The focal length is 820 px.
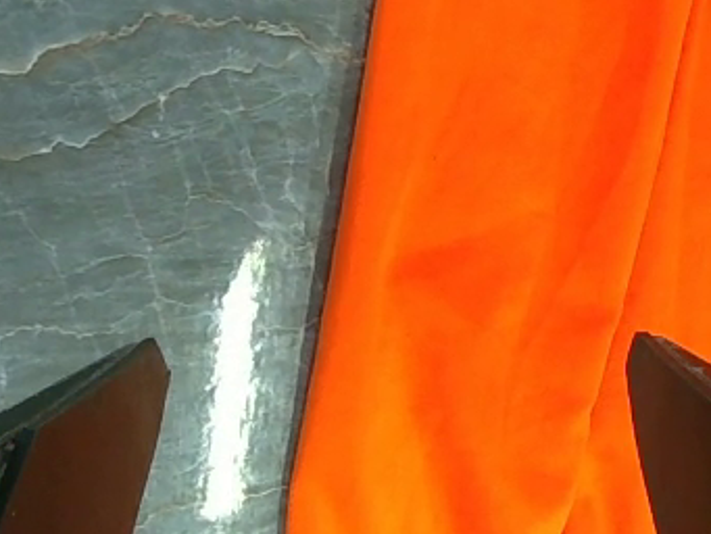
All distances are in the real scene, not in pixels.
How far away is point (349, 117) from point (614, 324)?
11.7 centimetres

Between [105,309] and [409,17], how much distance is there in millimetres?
117

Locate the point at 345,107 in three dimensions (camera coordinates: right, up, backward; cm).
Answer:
(-0.3, 4.7, -24.0)

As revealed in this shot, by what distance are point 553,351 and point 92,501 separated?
19.0 cm

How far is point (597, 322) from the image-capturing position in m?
0.276

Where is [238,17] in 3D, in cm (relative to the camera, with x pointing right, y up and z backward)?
(-3.2, 6.8, -22.4)

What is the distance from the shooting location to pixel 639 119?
26.0 centimetres

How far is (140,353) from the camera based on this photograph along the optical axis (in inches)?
5.54

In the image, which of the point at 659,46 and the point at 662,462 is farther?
the point at 659,46

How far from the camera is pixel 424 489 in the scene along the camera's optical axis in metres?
0.267

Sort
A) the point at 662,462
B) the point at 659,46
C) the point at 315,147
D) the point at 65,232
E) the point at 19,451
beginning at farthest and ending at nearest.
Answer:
the point at 659,46, the point at 315,147, the point at 65,232, the point at 662,462, the point at 19,451

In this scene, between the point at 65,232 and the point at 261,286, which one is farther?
the point at 261,286

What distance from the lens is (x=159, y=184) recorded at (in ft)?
0.732

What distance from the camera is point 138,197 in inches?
8.72

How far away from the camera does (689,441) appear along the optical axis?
11.6cm

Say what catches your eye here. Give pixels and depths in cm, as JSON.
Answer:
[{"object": "orange cloth", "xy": [557, 276], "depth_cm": 27.1}]

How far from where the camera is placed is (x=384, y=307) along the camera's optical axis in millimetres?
249

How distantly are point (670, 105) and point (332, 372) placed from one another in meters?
0.142
